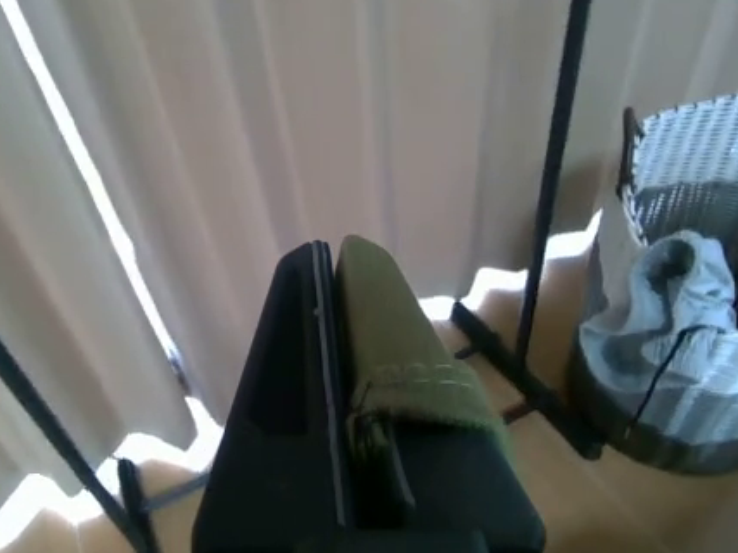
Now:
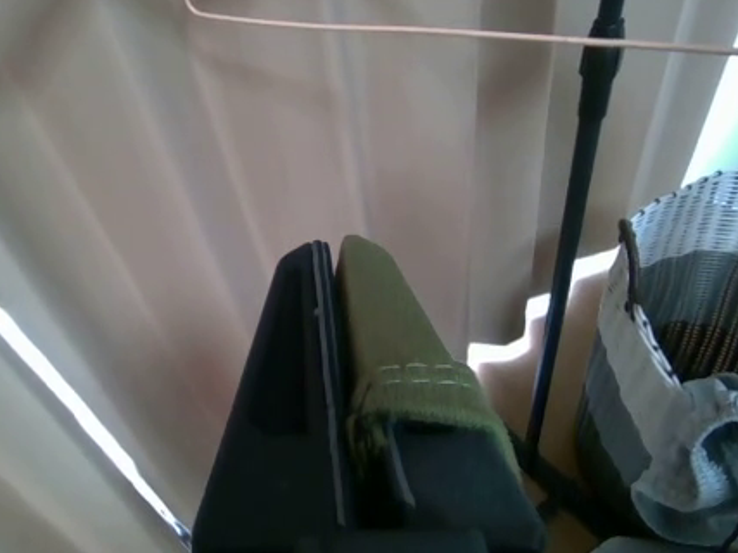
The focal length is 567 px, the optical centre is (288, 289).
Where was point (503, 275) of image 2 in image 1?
[520, 196]
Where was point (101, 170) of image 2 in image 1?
out of view
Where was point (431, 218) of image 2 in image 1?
[446, 97]
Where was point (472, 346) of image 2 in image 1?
[482, 271]
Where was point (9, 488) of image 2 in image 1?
[26, 260]
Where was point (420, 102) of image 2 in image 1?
out of view
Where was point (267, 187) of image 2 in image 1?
[284, 13]
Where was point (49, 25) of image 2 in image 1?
out of view
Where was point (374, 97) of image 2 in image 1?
out of view
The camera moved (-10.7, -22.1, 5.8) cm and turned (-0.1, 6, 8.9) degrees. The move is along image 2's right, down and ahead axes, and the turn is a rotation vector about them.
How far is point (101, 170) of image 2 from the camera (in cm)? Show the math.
In image 1: out of view, so can't triangulate
Depth by eye ≈ 51.4 cm
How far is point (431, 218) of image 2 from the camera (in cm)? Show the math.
In image 1: (446, 97)
Lens distortion: small
With the camera's turn undone = (446, 97) rotated by (0.1, -6, -8.9) degrees = (353, 83)
Shift in y = 83 − 218 = -135 px
Pixels from centre = 83 − 289 = -206 px
Depth = (focal length × move down − pixels from centre × move ahead) ÷ shift = (567 × (-22.1) − (-206) × 5.8) ÷ (-135) = (-12530.7 − (-1194.8)) ÷ (-135) = -11335.9 ÷ (-135) = 84.0 cm
